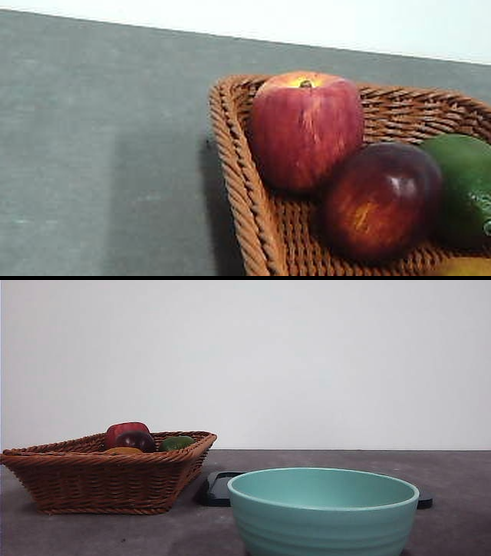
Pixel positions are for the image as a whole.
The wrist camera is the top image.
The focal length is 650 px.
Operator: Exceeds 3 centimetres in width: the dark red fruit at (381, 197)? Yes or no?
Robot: Yes
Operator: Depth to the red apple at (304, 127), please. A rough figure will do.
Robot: 37 centimetres
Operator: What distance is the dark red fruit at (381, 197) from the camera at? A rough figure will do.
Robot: 33 centimetres
